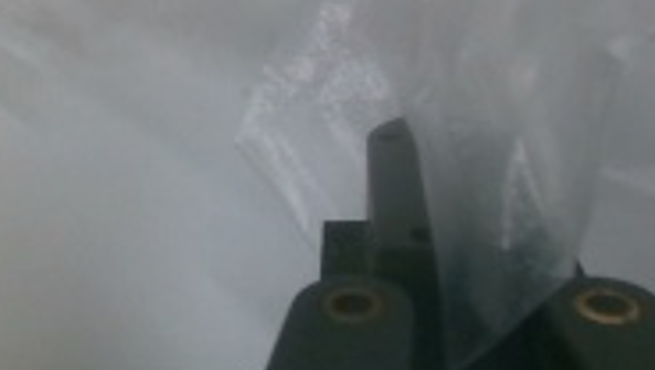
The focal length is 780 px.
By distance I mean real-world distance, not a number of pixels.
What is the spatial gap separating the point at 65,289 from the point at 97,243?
1.2cm

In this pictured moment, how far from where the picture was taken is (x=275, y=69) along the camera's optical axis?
0.179 metres

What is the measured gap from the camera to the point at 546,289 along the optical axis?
76mm

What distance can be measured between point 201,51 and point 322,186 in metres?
0.054

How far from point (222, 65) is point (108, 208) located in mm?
43

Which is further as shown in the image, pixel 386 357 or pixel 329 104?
pixel 329 104

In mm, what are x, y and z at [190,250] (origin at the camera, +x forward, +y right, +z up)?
(167, -29, -14)

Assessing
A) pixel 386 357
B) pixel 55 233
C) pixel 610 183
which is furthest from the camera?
pixel 55 233

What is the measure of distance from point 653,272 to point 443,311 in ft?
0.254

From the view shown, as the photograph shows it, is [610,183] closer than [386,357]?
No

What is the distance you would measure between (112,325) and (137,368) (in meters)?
0.011

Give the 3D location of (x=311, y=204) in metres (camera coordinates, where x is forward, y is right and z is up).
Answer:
(0.164, -0.003, -0.004)

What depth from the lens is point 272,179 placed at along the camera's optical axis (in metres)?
0.169

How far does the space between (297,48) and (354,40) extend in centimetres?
1.7

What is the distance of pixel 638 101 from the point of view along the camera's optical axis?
15.9cm

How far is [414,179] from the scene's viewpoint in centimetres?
9.3

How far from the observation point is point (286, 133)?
0.168m

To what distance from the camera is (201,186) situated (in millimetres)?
174

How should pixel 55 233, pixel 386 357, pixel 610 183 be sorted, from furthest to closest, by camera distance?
pixel 55 233 → pixel 610 183 → pixel 386 357

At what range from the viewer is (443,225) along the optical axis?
9.0 centimetres

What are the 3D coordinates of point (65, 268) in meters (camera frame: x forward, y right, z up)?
(0.171, -0.056, -0.018)

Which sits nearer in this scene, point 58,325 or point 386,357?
point 386,357

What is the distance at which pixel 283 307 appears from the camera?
0.157 m
